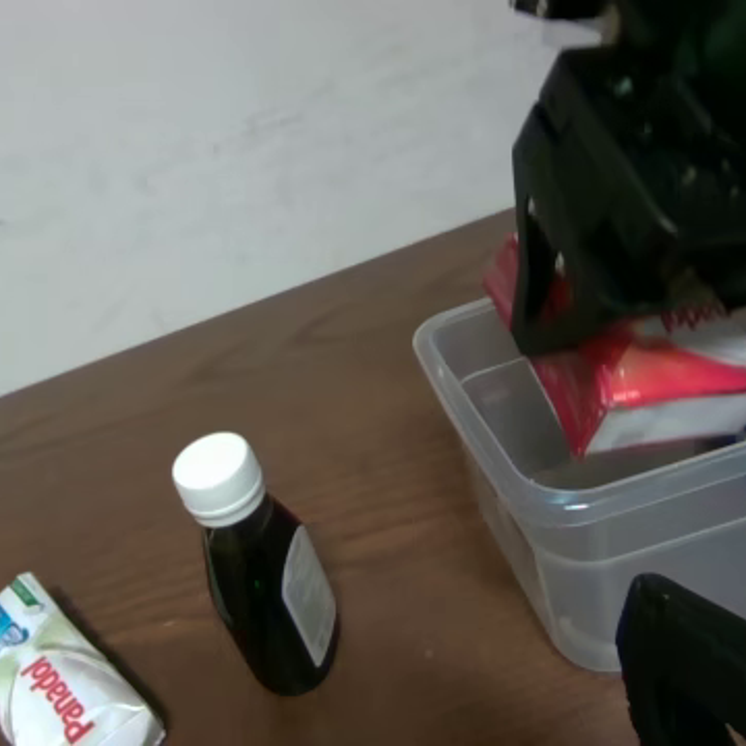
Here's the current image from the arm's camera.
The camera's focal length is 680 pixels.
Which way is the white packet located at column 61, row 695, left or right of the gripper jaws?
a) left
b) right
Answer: a)
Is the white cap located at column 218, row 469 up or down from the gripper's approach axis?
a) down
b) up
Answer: a)
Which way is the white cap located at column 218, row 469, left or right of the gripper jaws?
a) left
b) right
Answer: a)
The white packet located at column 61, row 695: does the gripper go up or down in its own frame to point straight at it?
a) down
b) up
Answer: a)
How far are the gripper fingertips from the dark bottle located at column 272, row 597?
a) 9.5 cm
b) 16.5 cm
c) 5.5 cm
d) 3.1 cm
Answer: b)
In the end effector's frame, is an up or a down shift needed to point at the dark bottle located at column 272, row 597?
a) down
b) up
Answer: a)
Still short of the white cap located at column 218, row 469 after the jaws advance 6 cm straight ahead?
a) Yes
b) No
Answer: a)
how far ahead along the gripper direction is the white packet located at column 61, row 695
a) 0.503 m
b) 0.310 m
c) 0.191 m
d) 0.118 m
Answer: d)
